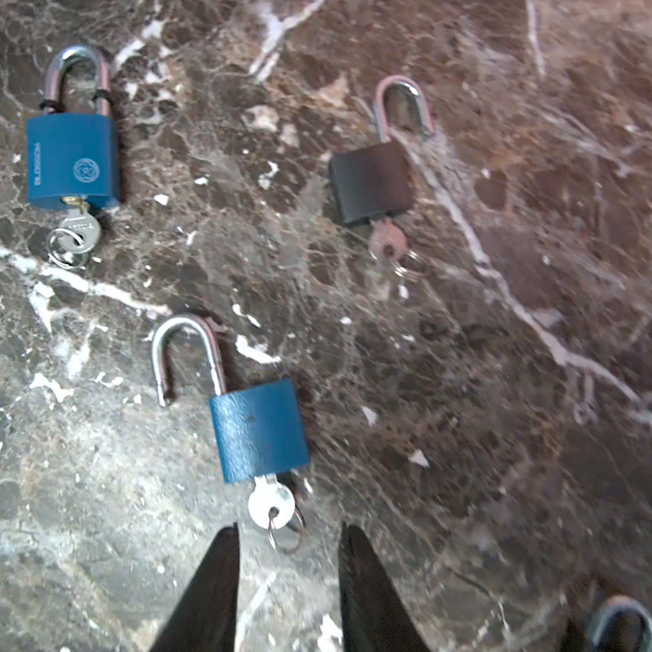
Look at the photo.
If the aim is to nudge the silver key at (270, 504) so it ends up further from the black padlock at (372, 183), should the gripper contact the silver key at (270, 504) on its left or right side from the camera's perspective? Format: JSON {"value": "right"}
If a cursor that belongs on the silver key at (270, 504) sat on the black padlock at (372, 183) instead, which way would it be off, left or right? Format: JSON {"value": "right"}
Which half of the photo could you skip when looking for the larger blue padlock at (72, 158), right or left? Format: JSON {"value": "right"}
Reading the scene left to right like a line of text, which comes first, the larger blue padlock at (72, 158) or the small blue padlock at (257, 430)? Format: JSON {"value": "the larger blue padlock"}
